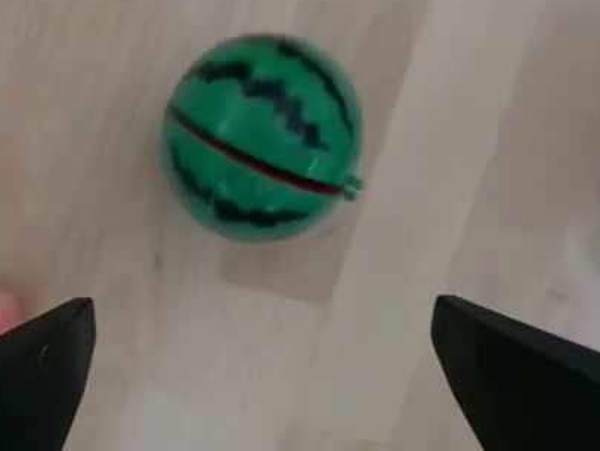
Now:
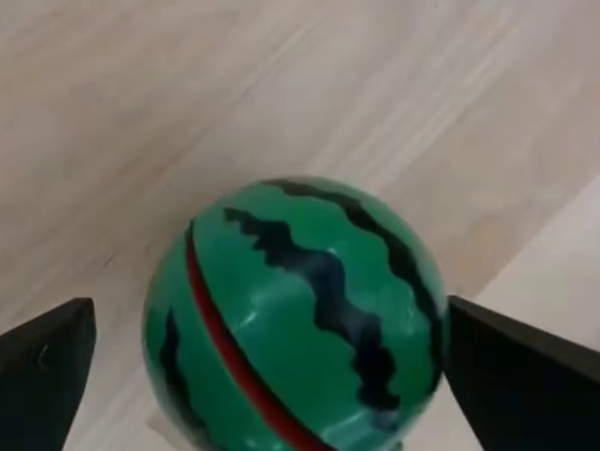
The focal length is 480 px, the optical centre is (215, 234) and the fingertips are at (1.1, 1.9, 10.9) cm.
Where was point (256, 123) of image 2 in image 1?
[178, 41]
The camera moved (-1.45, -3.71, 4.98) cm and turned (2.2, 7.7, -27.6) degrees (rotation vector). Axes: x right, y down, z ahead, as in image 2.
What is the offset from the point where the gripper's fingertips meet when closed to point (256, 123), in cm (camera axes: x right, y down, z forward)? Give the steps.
In image 1: (178, 41)
Lens distortion: small
With the camera's turn undone = (178, 41) rotated by (-2.2, -7.7, 27.6) degrees = (205, 50)
Shift in y = 50 - 123 = -73 px
Pixels from centre = 50 - 234 = -184 px
Depth = (focal length * move down - pixels from centre * move ahead) / shift = (480 * (-3.71) - (-184) * 4.98) / (-73) = (-1780.8 - (-916.32)) / (-73) = -864.48 / (-73) = 11.8 cm
Right of the camera = (x - centre x) * depth / focal length = (256 - 215) * 11.8 / 480 = 1.0 cm
Down from the camera = (y - centre y) * depth / focal length = (123 - 234) * 11.8 / 480 = -2.7 cm
From the fingertips = (right, down, depth) - fingertips = (1.0, -2.7, 11.8) - (1.1, 1.9, 10.9) = (-0.1, -4.6, 0.9) cm
Between the fingers? no
